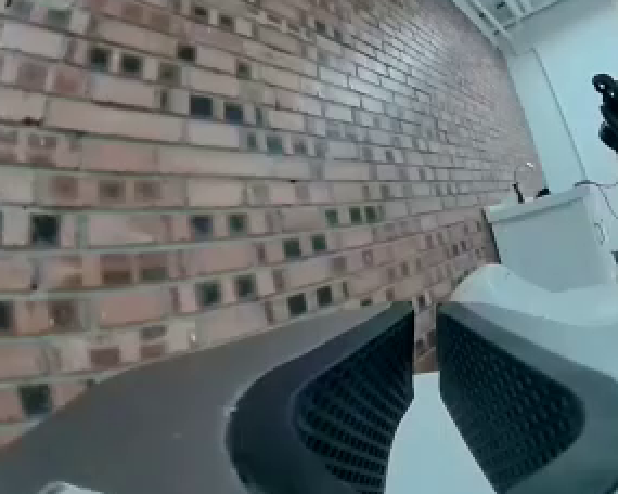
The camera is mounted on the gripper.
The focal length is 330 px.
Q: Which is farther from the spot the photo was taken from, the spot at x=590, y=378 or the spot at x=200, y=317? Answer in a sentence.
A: My answer is the spot at x=200, y=317.
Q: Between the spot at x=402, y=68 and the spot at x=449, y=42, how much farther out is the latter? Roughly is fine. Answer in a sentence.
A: I'd say 420 mm.
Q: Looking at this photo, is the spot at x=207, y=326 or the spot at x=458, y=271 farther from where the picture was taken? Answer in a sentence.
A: The spot at x=458, y=271 is further.
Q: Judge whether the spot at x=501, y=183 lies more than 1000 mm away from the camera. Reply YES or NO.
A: YES
